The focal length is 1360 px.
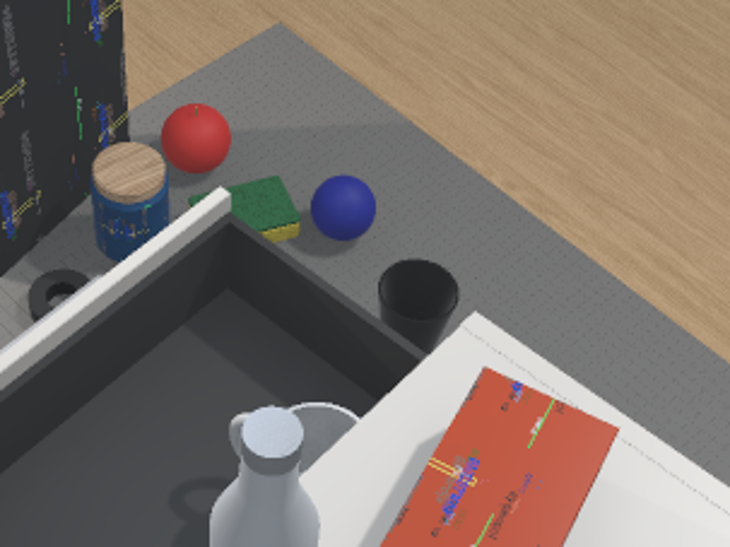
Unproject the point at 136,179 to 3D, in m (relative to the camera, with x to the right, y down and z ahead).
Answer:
(-0.218, -0.090, 1.292)

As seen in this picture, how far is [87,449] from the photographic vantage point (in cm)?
105.0

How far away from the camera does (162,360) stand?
3.645 feet

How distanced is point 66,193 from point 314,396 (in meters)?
0.41

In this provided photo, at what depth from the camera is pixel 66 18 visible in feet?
4.01

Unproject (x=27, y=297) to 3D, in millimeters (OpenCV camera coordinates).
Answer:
(-332, 23, 1323)

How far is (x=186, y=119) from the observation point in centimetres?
140.4

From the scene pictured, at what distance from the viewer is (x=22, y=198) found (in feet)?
4.27

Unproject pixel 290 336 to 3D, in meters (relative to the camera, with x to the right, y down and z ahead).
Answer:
(-0.063, 0.052, 1.140)

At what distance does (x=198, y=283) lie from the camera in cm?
111.7

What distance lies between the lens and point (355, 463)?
921 millimetres

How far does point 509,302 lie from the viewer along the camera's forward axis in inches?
54.28

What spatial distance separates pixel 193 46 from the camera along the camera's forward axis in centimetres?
279.8
